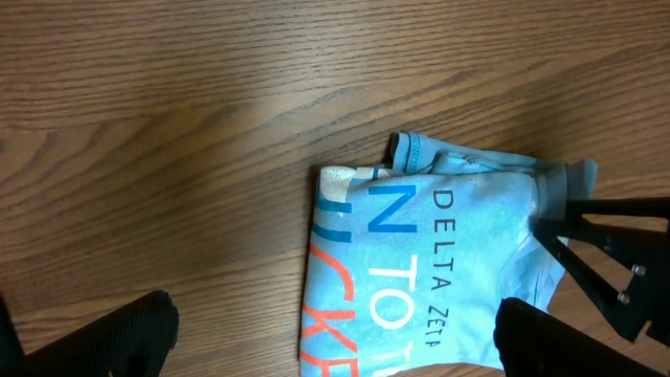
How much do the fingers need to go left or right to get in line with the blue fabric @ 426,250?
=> 0.066 m right to line up with the blue fabric.
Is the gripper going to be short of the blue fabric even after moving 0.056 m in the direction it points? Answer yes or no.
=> yes
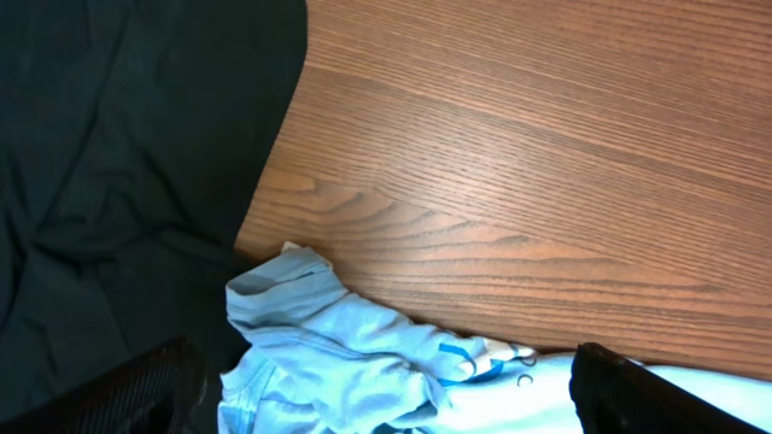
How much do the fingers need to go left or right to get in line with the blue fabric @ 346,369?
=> 0.032 m left to line up with the blue fabric.
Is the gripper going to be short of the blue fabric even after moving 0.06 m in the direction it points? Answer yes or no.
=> yes
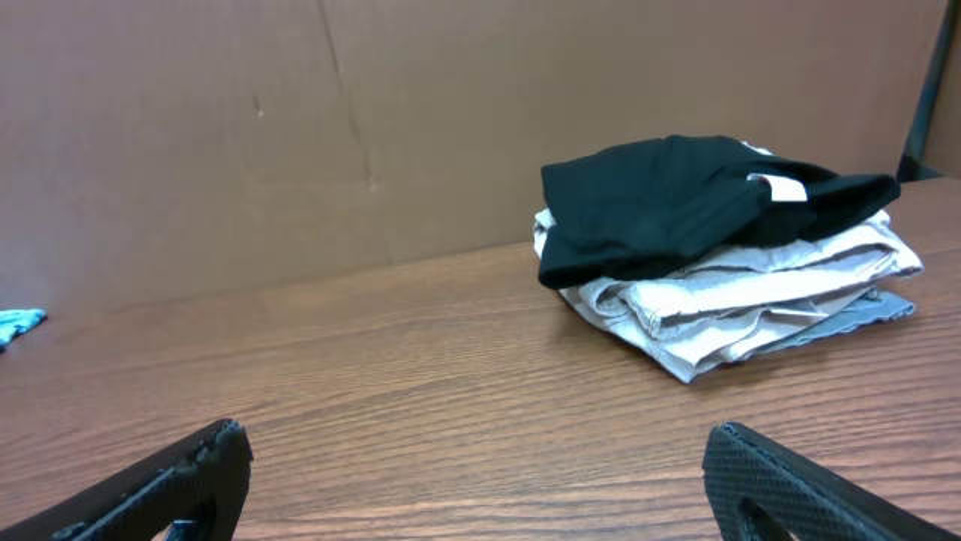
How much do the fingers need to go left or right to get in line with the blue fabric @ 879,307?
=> 0.298 m right to line up with the blue fabric @ 879,307.
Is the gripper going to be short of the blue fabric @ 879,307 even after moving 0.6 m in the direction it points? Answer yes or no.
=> no
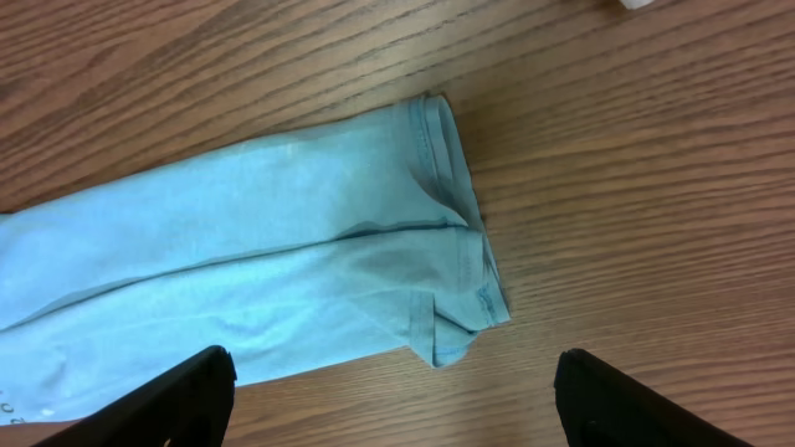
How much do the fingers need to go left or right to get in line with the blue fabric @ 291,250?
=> 0.070 m left to line up with the blue fabric.
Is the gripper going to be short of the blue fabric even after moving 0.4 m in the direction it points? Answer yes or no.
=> no
